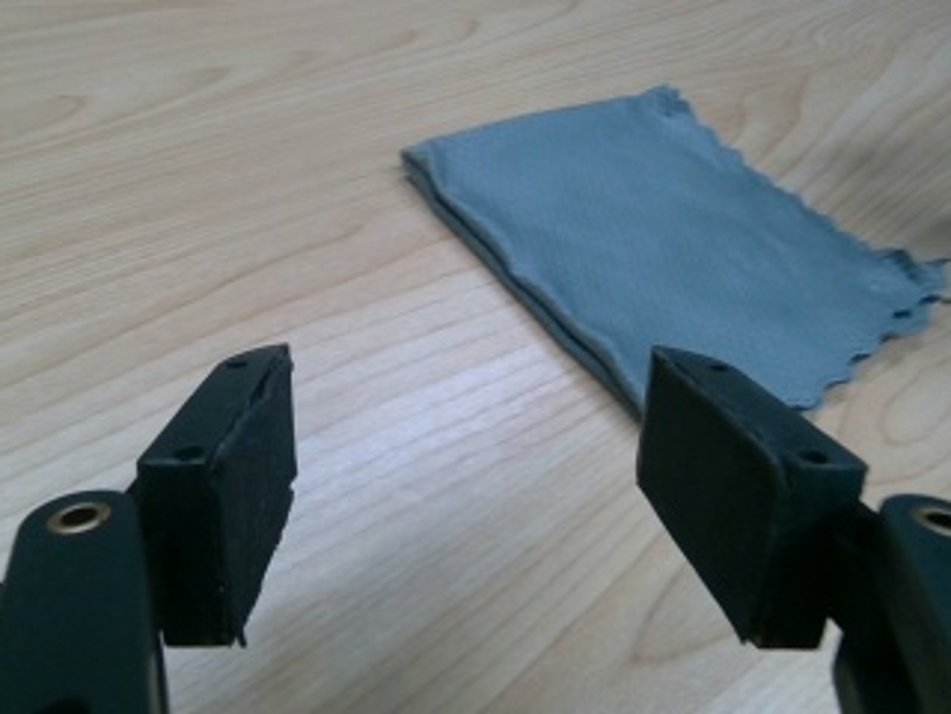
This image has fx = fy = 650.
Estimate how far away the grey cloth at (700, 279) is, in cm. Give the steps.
Real size: about 13.5 cm
Edges: (473, 131), (848, 376)
Size in the image = sqrt((848 - 473)^2 + (376 - 131)^2) = 448 px
Distance from the camera = focal length * real size / size in the image = 650 * 13.5 / 448 = 19.6 cm
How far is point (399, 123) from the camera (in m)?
0.226
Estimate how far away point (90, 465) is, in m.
0.132
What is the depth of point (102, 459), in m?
0.133
